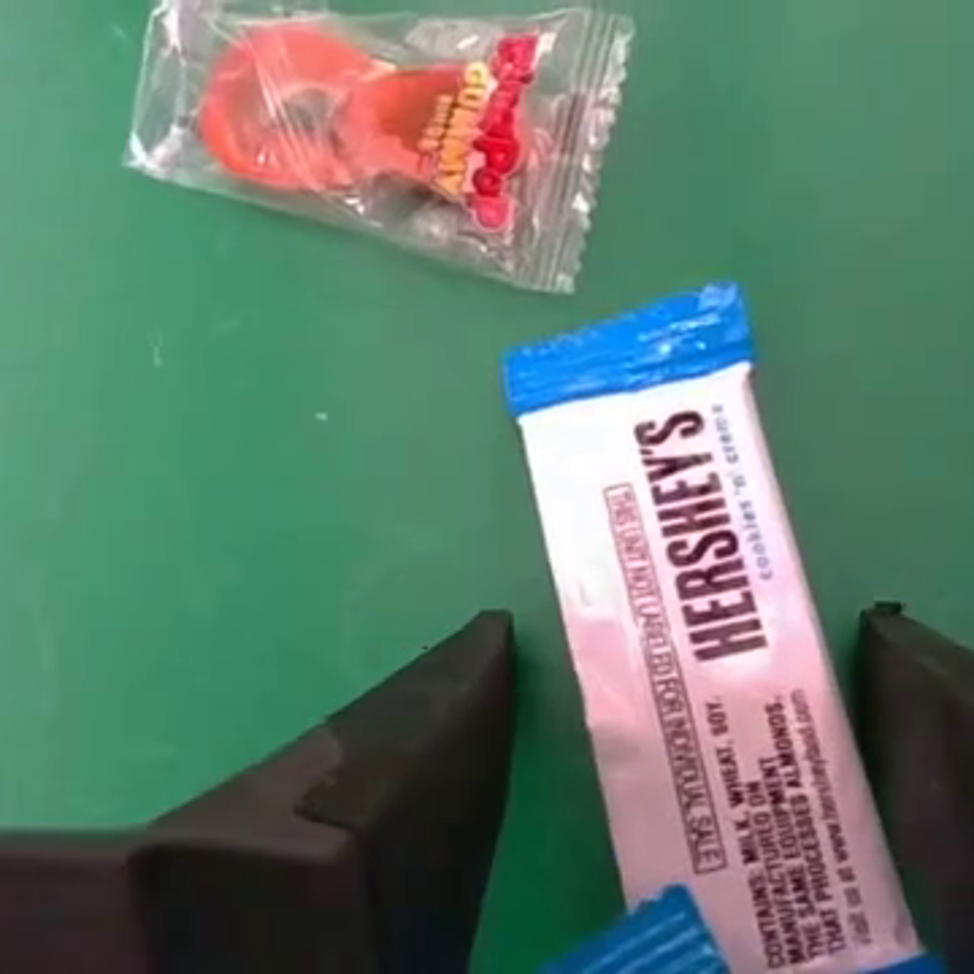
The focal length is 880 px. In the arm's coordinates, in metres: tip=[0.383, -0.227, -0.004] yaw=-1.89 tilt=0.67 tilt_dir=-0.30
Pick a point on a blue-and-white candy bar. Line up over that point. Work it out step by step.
Blue-and-white candy bar: pixel (710, 637)
Where the gripper would land: (689, 648)
Gap right in the image ≈ 0.001 m
Gap up in the image ≈ -0.001 m
Image right, in the arm's axes = (cos(yaw), sin(yaw)) = (cos(-1.89), sin(-1.89)) = (-0.314, -0.949)
Image up, in the arm's axes = (-sin(yaw), cos(yaw)) = (0.949, -0.314)
Move = gap right * image right + gap up * image up = 0.001 * (-0.314, -0.949) + (-0.001) * (0.949, -0.314) = (-0.001, -0.001) m
New position = tip + move = (0.383, -0.227) + (-0.001, -0.001) = (0.382, -0.228) m
Length of the move = sqrt((-0.001)^2 + (-0.001)^2) = 0.001 m
Already lined up (within 0.02 m)? 0.001 < 0.02, so yes
